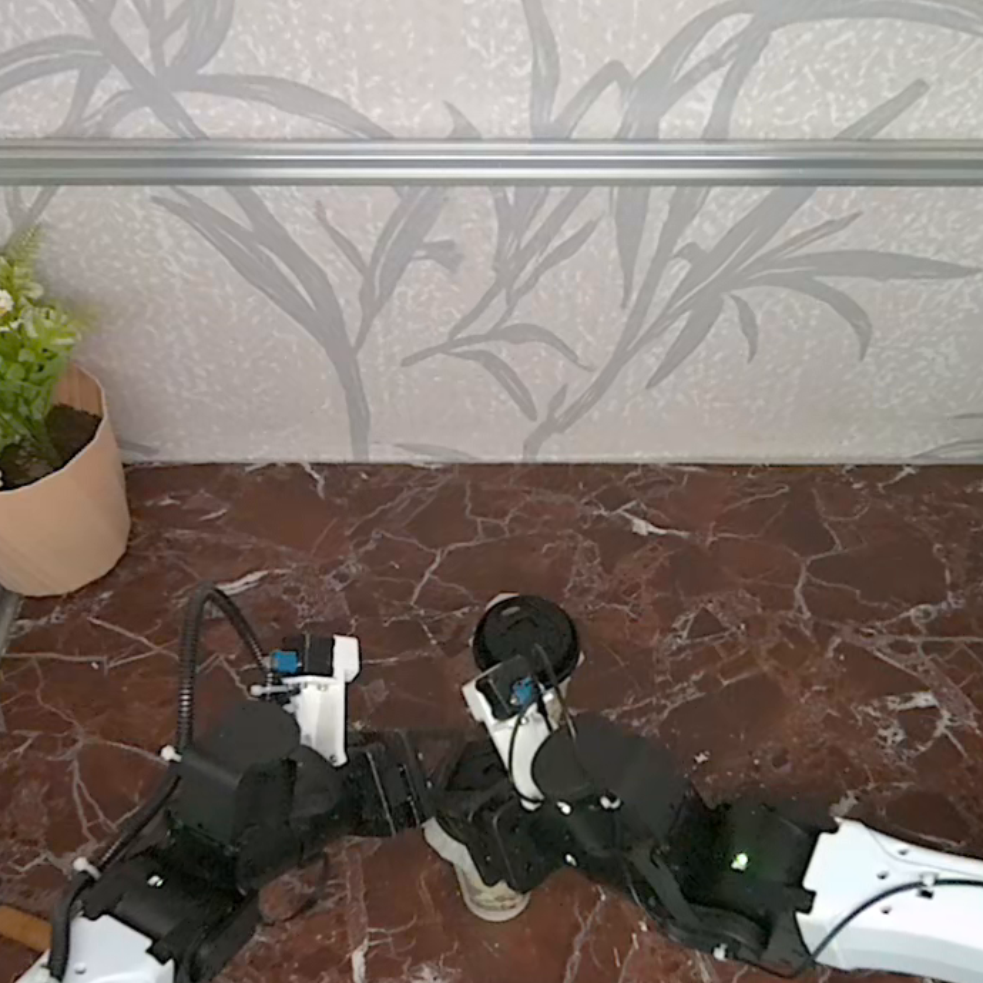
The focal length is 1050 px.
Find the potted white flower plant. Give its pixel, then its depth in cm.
(14, 440), 105.7 cm
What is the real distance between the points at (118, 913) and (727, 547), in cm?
77.6
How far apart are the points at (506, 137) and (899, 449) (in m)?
0.624
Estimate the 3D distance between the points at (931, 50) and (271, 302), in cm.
66.5
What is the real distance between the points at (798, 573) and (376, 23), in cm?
68.3
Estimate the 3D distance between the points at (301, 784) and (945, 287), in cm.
84.0
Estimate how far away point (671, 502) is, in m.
1.205
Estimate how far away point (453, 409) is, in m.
1.215
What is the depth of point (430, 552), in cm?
115.5
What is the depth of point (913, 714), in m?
1.027
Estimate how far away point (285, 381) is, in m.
1.182
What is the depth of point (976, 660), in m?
1.067
